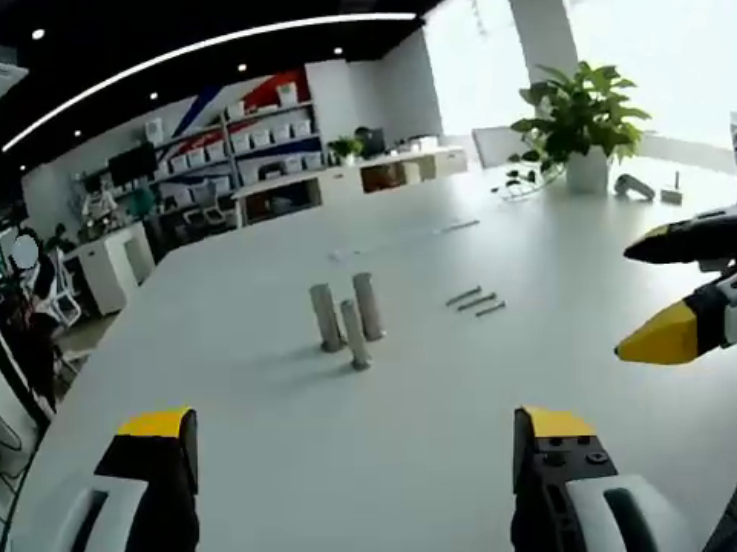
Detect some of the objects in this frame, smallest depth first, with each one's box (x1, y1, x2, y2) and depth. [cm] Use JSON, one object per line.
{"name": "metal cylinder", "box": [340, 299, 371, 371], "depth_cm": 26.0}
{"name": "metal cylinder", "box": [310, 284, 343, 353], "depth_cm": 29.1}
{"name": "metal cylinder", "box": [352, 273, 385, 342], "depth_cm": 29.8}
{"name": "green potted plant", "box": [509, 61, 650, 193], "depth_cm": 58.4}
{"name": "computer monitor", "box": [109, 144, 158, 186], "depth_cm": 316.8}
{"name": "green potted plant", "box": [328, 135, 363, 166], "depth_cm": 323.0}
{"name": "white storage bin", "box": [231, 132, 251, 153], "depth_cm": 464.8}
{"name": "white storage bin", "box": [276, 83, 299, 107], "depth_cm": 467.7}
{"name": "white storage bin", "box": [251, 129, 271, 149], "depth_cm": 470.3}
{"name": "white storage bin", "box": [293, 120, 313, 138], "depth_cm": 489.6}
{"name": "white storage bin", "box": [283, 155, 303, 175], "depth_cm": 495.0}

